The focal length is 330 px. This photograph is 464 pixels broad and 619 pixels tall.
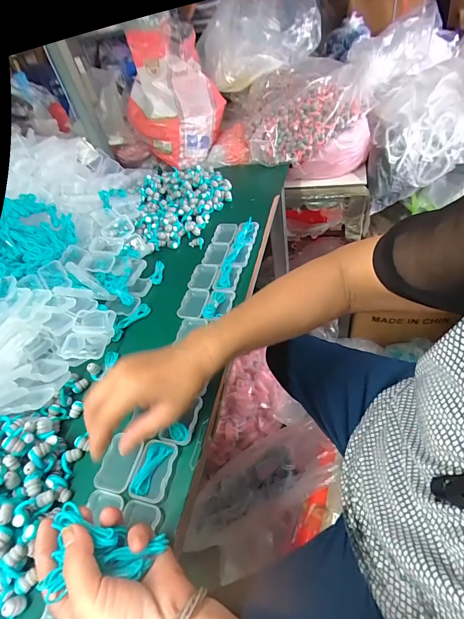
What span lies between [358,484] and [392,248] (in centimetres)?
26.2

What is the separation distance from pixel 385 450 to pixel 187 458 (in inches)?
8.41

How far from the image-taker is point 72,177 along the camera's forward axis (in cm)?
68.2

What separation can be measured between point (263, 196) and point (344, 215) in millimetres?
215

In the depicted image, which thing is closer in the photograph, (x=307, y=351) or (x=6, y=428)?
(x=6, y=428)

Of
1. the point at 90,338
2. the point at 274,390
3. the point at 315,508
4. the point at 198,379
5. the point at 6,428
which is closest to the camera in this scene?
the point at 198,379

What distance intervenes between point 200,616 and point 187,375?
163 mm

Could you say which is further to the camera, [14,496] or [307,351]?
[307,351]

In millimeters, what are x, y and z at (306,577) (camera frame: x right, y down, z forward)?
(89, 320, 395)

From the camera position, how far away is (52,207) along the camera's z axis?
24.31 inches

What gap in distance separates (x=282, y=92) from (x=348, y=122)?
23.7 cm

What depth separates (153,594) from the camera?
0.698 ft

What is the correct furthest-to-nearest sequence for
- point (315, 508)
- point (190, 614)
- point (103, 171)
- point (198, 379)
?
point (103, 171), point (315, 508), point (198, 379), point (190, 614)

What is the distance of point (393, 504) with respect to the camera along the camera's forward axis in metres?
0.320

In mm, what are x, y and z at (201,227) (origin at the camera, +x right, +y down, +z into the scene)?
(-59, -158, 633)

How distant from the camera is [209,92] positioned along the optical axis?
820 mm

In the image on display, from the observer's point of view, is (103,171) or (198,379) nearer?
(198,379)

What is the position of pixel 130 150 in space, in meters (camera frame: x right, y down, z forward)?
(-0.278, -0.436, 0.909)

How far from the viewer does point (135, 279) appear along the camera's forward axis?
1.726 ft

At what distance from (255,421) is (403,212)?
724 millimetres

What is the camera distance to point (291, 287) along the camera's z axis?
362mm

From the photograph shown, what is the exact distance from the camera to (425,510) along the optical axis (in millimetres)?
273

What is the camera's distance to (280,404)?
0.982 meters
